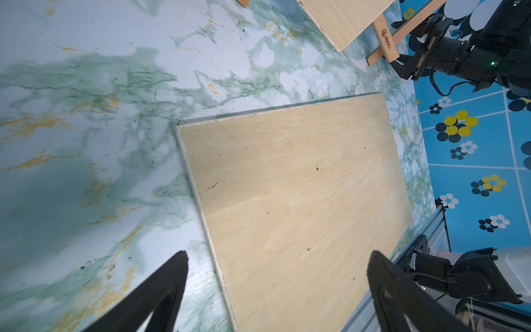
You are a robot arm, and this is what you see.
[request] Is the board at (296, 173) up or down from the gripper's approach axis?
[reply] Down
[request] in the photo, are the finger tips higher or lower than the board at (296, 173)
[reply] Lower
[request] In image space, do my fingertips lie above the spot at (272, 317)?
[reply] Yes
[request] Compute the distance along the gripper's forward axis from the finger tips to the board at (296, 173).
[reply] Around 15.2 cm
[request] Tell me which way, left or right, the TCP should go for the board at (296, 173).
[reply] Right
